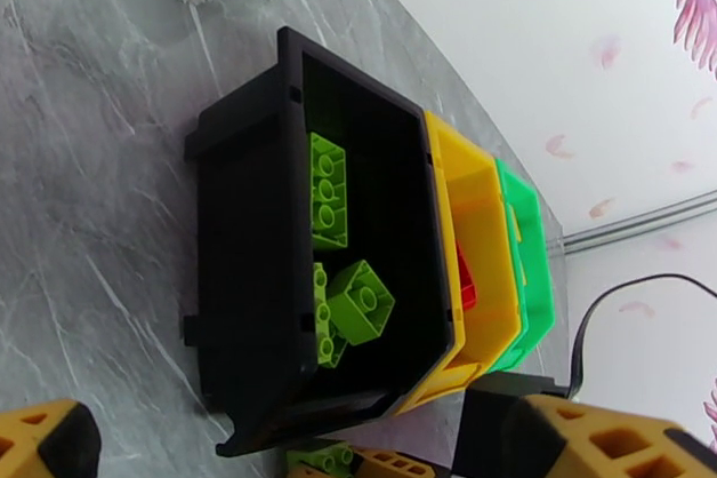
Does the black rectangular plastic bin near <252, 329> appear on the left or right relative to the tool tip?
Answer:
left
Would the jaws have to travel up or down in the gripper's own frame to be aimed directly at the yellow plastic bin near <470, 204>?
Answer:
down
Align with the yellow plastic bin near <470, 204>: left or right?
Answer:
right
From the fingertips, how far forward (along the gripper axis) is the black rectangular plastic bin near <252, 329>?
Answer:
8 centimetres
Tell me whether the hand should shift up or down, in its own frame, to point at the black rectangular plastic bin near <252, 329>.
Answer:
down
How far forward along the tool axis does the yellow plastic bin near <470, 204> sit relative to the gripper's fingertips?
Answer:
26 centimetres
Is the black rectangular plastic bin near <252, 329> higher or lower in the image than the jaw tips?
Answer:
higher
